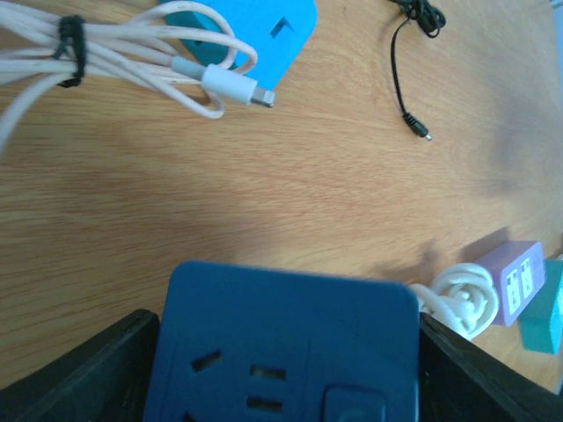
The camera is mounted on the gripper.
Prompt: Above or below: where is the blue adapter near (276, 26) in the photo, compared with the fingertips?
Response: Above

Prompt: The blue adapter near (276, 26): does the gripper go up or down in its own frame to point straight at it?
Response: Up

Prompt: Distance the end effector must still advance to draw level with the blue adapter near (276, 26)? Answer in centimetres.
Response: 9.8 cm

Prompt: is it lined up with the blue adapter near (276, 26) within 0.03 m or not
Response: No

